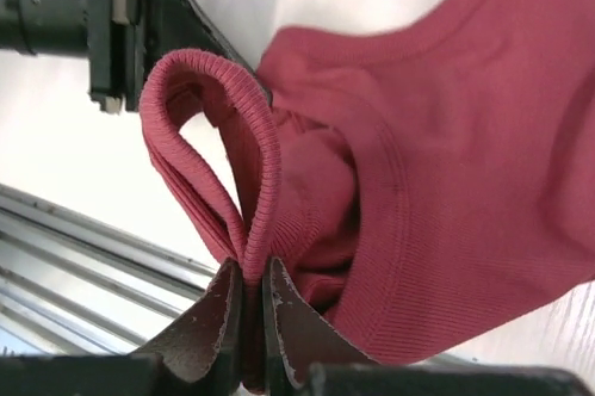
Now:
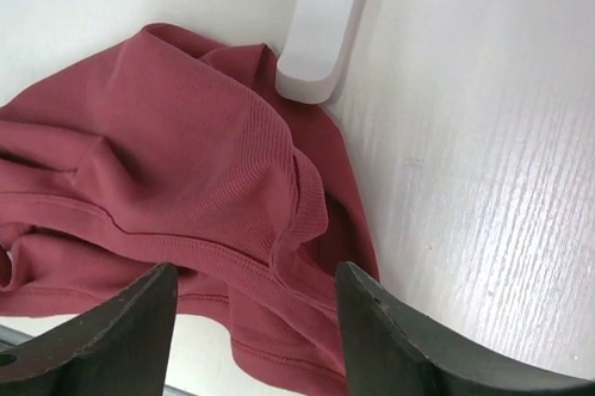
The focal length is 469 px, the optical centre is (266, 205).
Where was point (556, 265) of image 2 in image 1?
out of view
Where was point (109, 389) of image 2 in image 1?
on the gripper
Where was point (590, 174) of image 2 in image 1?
out of view
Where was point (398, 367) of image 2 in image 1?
on the gripper
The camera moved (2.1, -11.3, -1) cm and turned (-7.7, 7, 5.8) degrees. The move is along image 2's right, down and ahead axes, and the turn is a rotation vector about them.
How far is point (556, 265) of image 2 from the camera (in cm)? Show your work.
In image 1: out of view, so can't triangulate
Estimated depth: about 23.1 cm
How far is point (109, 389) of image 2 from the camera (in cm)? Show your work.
In image 1: it moves with the camera, so can't triangulate
Estimated depth: about 8.2 cm
